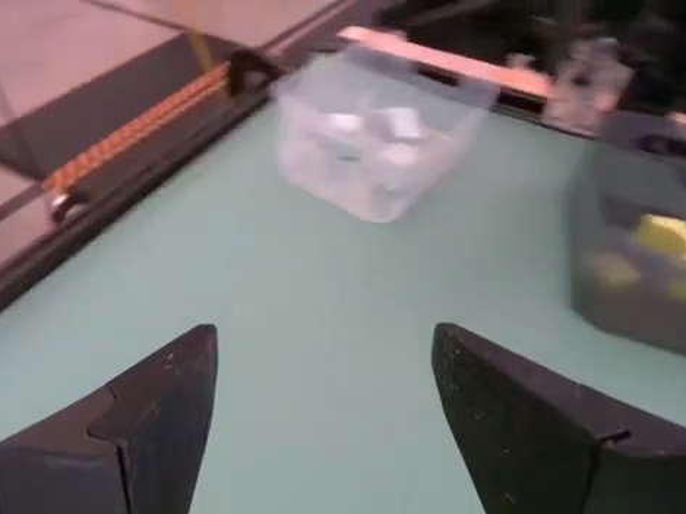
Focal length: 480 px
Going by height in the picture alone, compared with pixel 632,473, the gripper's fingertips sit higher.
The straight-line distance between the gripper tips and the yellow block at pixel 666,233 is 390 mm.
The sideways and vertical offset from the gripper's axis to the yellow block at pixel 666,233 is 289 mm to the right and 44 mm down.
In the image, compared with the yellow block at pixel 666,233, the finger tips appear lower.
